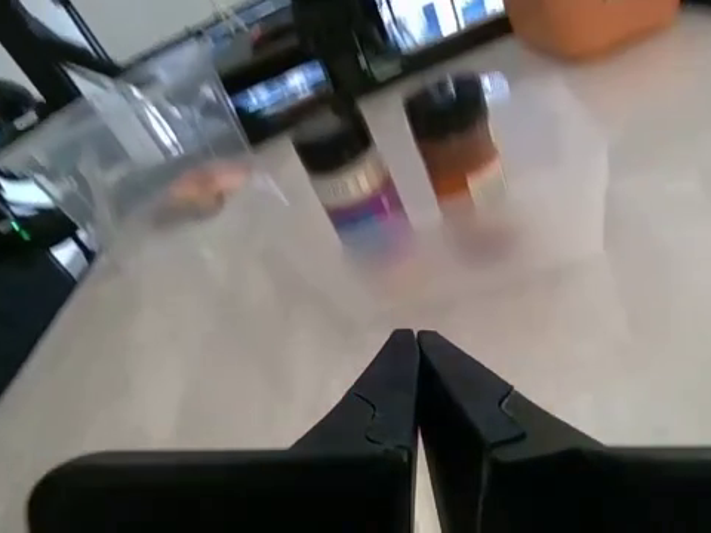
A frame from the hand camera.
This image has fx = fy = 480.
Query: How far does the camera sit from the spot at pixel (5, 360)? Measure in centimetres.
Result: Close to 217 cm.
Query: From this vantage point, how far off is the spot at pixel (177, 30)? Measure in centimetres.
Result: I'd say 308 cm.
Query: Which has the larger distance to the camera, the spot at pixel (57, 508) or the spot at pixel (664, 169)?
Result: That's the spot at pixel (664, 169).
Query: Where along the depth axis is the spot at pixel (18, 52), counting from the camera? Measure in centimetres.
Result: Close to 61 cm.
Query: Work out how far the spot at pixel (685, 295) is from the spot at pixel (57, 508). Measure in centimetres.
Result: Best guess: 26 cm.
Query: Estimate the true distance between the spot at pixel (344, 209) and the spot at pixel (18, 52). Measure in centimetres.
Result: Estimated: 58 cm.
Query: Camera-wise, the spot at pixel (344, 209) or the spot at pixel (685, 295), which is closer?
Result: It looks like the spot at pixel (685, 295) is nearer.
Query: Length of the straight line joining the spot at pixel (664, 169) and the spot at pixel (5, 360)? Measure in centimetres.
Result: 261 cm or so.
